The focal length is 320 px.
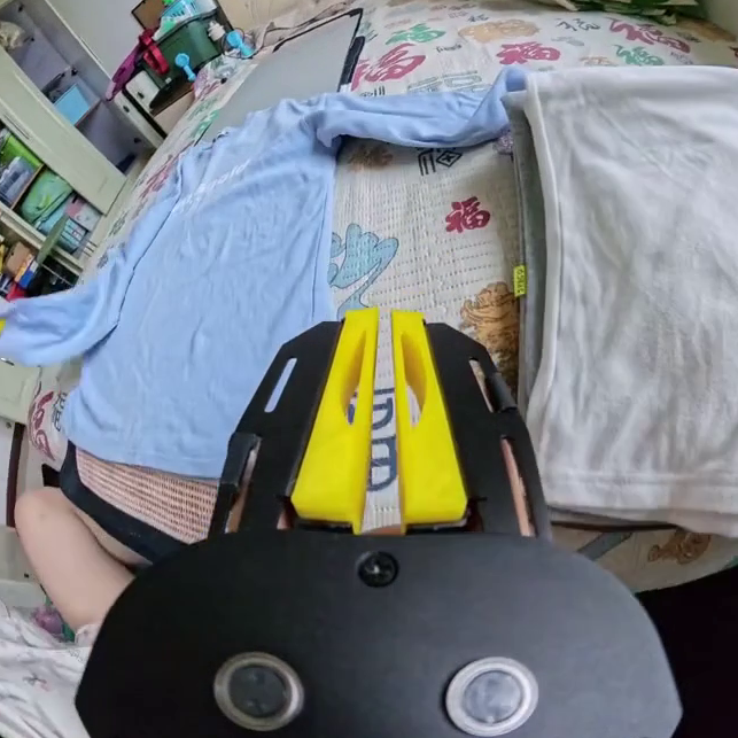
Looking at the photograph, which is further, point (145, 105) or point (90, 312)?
point (145, 105)

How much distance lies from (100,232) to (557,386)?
15.771 feet

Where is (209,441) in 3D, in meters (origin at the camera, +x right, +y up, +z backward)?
(-0.291, -0.138, -0.555)

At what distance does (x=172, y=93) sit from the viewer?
7.212 ft

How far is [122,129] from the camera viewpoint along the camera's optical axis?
2.914 meters

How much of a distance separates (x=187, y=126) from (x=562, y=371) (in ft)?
7.855

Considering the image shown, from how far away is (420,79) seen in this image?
0.742 metres

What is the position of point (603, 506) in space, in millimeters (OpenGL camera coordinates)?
(226, -144, -257)

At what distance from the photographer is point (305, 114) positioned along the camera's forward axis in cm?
86.2

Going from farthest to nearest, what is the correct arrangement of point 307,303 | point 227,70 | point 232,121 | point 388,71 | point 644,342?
point 227,70 > point 232,121 > point 388,71 > point 307,303 > point 644,342

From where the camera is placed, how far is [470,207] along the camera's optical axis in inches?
20.98

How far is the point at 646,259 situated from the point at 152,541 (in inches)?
38.16

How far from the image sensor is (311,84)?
38.41 inches

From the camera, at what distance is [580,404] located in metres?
0.302

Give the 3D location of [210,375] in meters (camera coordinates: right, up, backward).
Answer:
(-0.309, -0.019, -0.597)

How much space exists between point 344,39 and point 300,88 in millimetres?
579

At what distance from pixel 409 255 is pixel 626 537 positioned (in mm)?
564

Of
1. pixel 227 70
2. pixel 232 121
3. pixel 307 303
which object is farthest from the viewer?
pixel 227 70

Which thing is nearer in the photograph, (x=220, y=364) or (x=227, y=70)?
(x=220, y=364)

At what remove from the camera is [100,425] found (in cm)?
71.3

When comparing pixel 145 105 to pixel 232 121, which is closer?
pixel 232 121

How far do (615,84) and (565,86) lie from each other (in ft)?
0.271

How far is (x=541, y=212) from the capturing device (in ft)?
1.353
